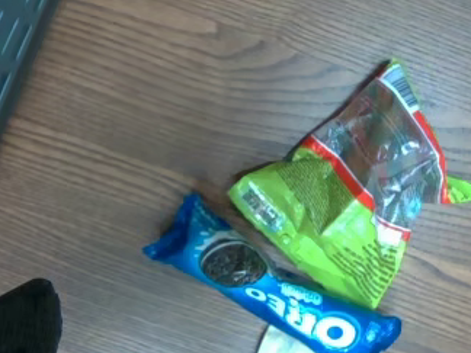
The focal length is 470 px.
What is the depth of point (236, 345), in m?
0.38
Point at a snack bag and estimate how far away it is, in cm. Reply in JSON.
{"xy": [333, 202], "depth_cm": 34.5}
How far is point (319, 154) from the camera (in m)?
0.36
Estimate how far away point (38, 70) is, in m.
0.37
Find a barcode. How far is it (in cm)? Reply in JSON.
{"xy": [394, 76], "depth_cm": 35.8}
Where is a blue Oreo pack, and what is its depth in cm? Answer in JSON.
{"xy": [346, 333], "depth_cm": 34.2}
